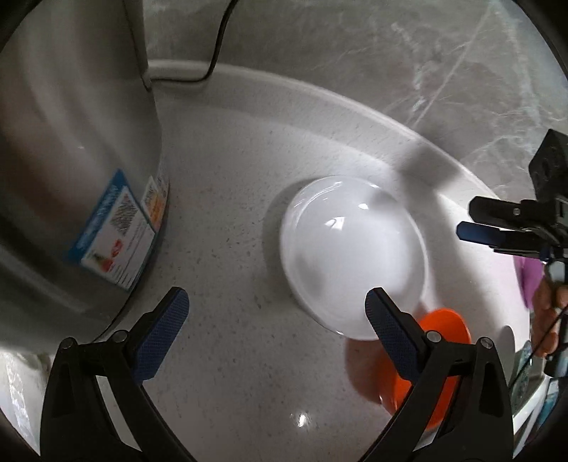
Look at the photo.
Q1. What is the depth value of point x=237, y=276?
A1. 7.1 in

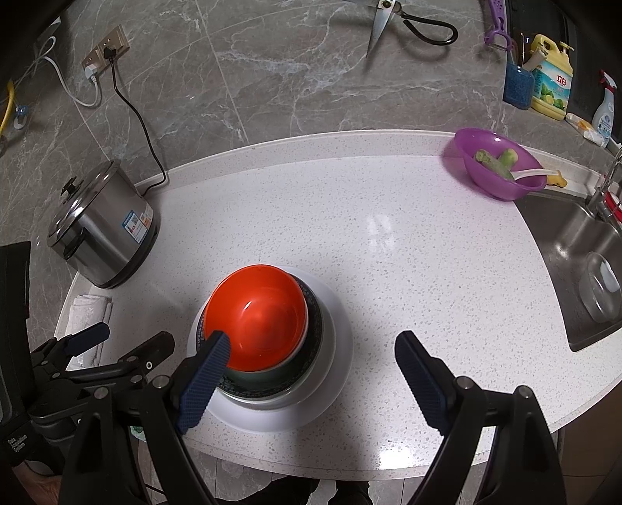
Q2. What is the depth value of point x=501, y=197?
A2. 12.7 in

